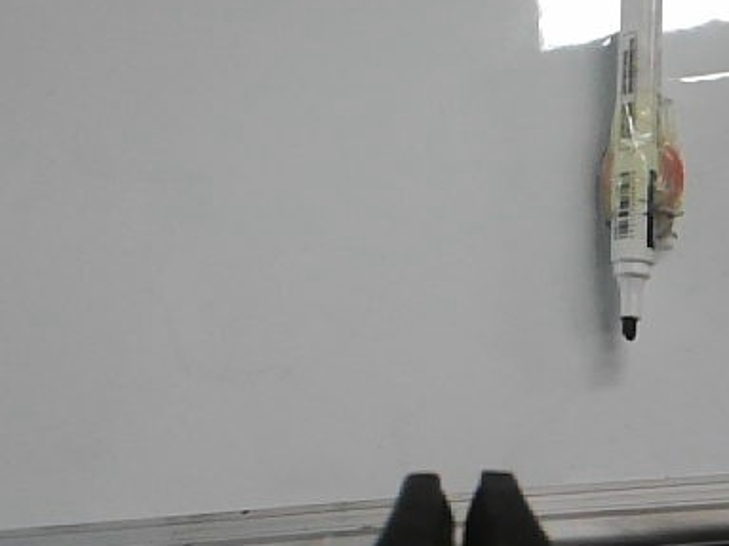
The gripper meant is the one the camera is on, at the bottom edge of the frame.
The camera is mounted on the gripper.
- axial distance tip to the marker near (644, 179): 21.2 centimetres.
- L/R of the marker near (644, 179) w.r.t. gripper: Right.
